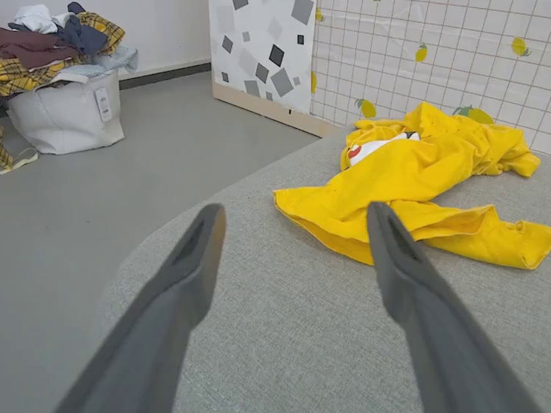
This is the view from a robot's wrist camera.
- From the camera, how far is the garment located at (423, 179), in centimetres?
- about 32.0 centimetres
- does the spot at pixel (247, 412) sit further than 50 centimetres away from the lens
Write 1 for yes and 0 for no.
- 0
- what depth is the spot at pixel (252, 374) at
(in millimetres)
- about 230 millimetres
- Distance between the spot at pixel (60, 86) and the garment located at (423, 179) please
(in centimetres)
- about 116.2 centimetres
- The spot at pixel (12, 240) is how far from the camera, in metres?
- about 0.898 metres
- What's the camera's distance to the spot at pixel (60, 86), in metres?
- about 1.092 metres
